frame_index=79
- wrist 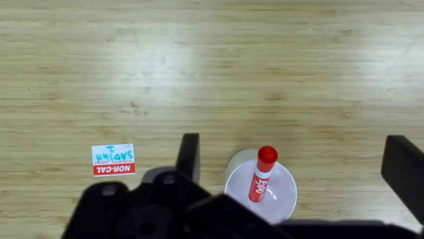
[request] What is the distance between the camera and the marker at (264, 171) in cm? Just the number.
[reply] 31.4
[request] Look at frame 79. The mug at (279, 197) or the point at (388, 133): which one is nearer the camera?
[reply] mug at (279, 197)
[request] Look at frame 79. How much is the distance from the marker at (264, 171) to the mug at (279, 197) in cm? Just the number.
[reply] 5.5
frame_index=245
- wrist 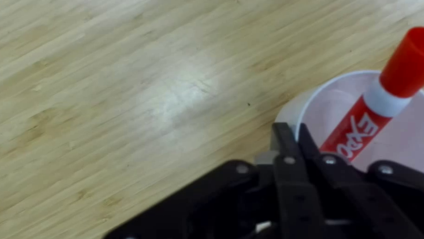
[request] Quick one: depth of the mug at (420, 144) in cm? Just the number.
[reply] 18.5
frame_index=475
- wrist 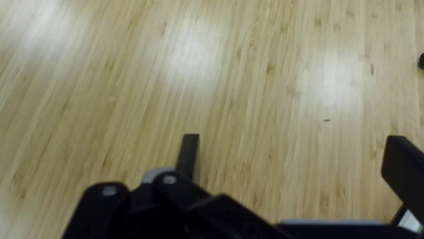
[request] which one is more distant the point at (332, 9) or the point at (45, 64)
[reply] point at (332, 9)
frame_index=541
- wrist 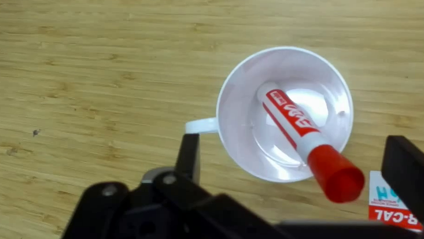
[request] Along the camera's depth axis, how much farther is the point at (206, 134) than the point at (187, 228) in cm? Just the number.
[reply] 18.7
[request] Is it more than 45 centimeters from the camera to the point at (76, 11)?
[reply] no
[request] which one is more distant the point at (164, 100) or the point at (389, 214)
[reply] point at (164, 100)
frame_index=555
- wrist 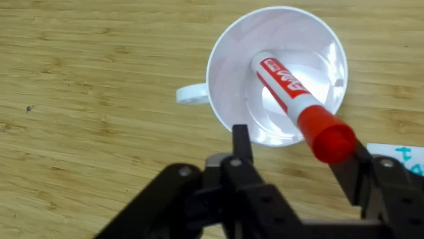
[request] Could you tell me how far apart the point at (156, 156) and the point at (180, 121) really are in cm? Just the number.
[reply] 3.6
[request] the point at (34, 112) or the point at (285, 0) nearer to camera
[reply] point at (285, 0)
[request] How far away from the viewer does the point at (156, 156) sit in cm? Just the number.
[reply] 29.2
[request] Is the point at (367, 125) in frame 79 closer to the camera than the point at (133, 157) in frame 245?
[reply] no
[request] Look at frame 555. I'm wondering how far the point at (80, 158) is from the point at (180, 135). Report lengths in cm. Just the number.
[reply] 10.1
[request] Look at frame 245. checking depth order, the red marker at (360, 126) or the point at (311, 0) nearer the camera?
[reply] red marker at (360, 126)
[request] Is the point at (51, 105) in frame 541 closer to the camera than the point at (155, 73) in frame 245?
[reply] no
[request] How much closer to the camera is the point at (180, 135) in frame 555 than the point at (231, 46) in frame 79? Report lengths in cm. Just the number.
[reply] 12.8
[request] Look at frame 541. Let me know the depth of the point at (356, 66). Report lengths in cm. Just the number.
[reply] 24.8
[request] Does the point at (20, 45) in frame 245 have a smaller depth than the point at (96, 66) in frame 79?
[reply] yes
